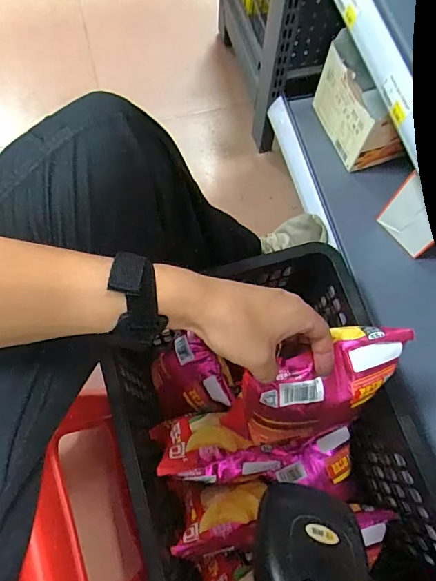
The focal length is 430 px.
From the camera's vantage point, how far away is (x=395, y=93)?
50.5cm

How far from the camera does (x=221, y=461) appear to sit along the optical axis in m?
0.527

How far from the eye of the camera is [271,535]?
0.862 ft

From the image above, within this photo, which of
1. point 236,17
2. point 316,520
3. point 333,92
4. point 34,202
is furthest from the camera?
point 236,17

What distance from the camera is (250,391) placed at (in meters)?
0.377

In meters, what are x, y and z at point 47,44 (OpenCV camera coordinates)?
(-0.423, -0.612, 1.060)

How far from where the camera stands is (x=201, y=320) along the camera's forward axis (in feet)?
0.987

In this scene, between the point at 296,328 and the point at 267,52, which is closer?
the point at 296,328

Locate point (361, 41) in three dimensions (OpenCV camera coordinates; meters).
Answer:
(0.191, -0.331, 0.566)

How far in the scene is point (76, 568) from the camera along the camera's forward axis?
0.385 m

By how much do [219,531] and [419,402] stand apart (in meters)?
0.336

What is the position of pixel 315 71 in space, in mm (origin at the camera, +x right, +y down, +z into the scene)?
(195, -437, 851)

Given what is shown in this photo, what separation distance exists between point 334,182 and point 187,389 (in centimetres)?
49.5

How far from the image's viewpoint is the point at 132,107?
37.1 centimetres

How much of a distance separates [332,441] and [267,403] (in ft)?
0.951

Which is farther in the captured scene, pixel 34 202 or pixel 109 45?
pixel 109 45

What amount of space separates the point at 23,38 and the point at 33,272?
3.504 feet

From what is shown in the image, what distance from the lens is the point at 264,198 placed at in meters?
0.931

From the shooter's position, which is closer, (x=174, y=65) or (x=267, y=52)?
(x=267, y=52)

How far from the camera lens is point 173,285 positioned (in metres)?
0.292

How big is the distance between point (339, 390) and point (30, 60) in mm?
1112

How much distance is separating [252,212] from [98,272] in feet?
2.232

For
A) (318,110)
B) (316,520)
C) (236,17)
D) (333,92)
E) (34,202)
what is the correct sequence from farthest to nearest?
(236,17) > (318,110) > (333,92) > (34,202) > (316,520)
